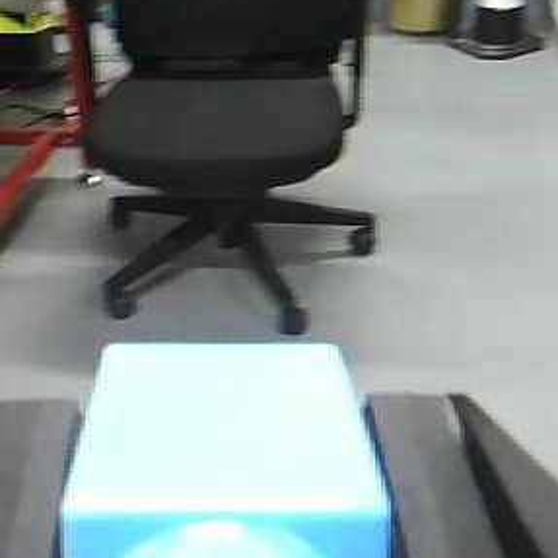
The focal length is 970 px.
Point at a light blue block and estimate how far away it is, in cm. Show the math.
Position in the image: (228, 508)
Opposite edges: (63, 523), (389, 523)
Span in the image = 389 - 63 = 326 px
Physical span ≈ 2.9 cm
Depth = focal length × physical span / span in the image = 970 × 2.9 / 326 = 8.6 cm
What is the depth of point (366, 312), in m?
1.904
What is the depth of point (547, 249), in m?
2.066
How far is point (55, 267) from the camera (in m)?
2.132
